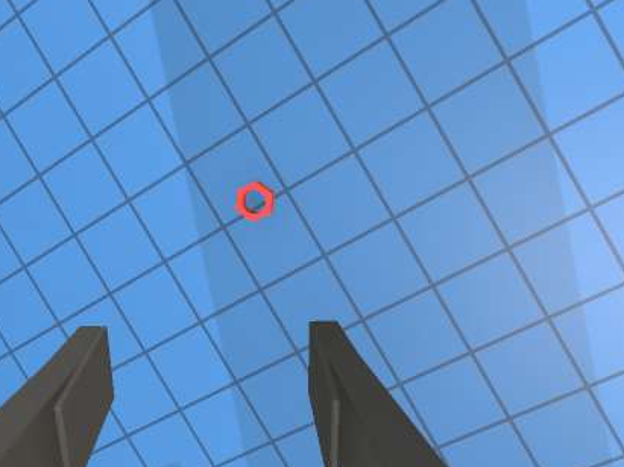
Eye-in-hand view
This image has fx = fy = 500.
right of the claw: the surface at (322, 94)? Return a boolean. true
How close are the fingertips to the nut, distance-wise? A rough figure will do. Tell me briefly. Estimated at 42 millimetres.
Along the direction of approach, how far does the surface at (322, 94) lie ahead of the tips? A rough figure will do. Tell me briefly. Still 21 millimetres.
